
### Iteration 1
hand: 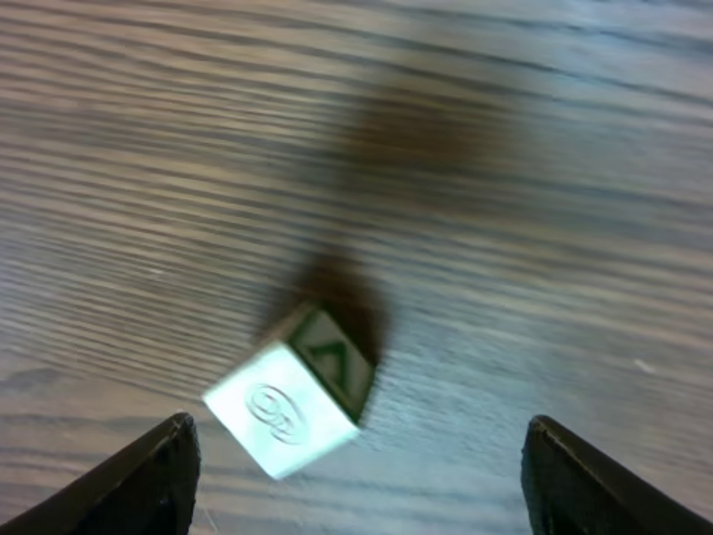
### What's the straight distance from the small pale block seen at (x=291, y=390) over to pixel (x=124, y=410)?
0.091 m

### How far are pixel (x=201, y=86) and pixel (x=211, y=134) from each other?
0.013 m

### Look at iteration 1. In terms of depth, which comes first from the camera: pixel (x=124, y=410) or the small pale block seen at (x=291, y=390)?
the small pale block seen at (x=291, y=390)


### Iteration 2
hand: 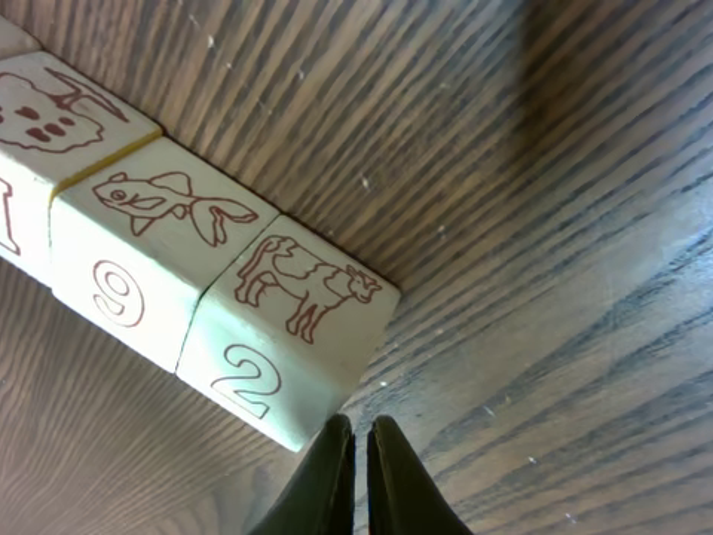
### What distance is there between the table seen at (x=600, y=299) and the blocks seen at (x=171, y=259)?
0.078 m

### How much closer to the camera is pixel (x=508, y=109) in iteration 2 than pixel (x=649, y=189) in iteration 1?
0.038 m

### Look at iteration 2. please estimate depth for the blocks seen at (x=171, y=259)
0.086 m


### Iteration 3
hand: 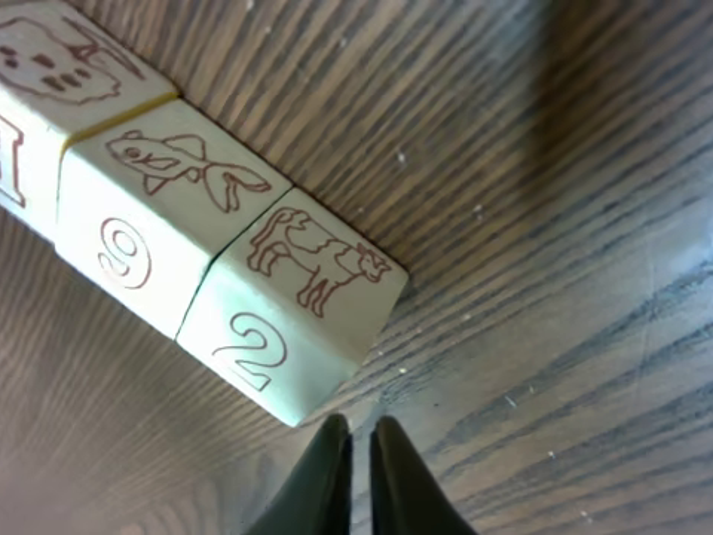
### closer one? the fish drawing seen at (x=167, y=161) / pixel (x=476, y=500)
the fish drawing seen at (x=167, y=161)

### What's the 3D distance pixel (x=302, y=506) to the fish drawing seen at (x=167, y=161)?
0.064 m

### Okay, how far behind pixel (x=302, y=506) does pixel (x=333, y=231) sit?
0.038 m

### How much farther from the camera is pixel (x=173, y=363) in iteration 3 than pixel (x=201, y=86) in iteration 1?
0.033 m

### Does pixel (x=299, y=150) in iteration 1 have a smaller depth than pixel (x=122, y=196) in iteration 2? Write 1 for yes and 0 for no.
0

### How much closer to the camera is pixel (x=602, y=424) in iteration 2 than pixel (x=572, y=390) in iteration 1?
0.028 m

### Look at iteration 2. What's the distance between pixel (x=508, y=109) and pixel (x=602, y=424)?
0.073 m

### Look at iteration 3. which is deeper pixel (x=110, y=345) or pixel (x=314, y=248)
pixel (x=110, y=345)

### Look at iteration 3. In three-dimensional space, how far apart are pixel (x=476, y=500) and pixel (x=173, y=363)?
0.106 m

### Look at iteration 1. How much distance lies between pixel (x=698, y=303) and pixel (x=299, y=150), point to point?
0.109 m

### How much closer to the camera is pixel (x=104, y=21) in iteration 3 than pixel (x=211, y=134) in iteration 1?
0.037 m

